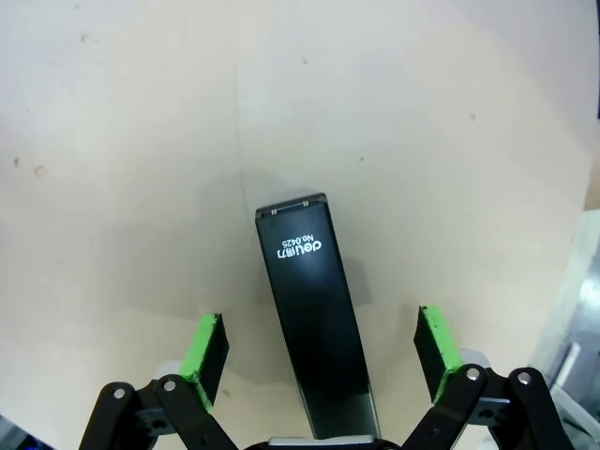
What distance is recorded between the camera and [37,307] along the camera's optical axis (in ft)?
0.546

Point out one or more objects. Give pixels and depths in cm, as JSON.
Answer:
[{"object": "black stapler", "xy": [315, 319], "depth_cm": 12.8}]

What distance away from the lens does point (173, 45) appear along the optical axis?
144mm

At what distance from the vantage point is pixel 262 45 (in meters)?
0.145

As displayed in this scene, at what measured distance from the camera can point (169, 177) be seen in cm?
15.5

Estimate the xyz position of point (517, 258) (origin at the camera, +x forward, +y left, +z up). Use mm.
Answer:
(163, -120, -15)

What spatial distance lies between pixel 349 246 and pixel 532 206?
10.7 centimetres

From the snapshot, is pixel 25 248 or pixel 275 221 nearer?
pixel 275 221

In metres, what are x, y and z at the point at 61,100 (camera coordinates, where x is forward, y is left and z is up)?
(0.147, 0.132, 0.072)

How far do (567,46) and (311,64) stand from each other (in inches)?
6.52

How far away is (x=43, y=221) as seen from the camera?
158 mm

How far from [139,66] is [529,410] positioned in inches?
8.26

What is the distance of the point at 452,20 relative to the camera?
0.465 feet

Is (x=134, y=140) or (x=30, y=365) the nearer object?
(x=134, y=140)

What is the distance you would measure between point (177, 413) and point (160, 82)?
144mm

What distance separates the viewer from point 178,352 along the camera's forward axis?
16.9 cm

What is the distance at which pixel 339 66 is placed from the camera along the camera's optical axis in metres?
0.147

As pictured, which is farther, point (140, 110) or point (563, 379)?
point (563, 379)
